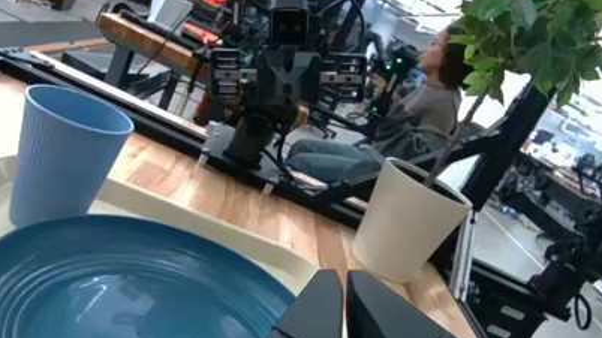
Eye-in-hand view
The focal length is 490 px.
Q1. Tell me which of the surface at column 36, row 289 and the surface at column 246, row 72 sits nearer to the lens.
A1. The surface at column 36, row 289

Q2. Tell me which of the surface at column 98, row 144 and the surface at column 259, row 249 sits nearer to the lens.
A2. The surface at column 98, row 144

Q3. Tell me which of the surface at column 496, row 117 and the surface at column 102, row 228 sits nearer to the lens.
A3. The surface at column 102, row 228

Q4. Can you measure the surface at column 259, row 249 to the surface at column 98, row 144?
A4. About 0.218 m

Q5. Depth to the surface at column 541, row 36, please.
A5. About 0.564 m

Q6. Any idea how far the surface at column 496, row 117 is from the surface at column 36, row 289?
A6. About 0.666 m

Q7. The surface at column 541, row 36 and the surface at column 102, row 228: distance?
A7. About 0.511 m

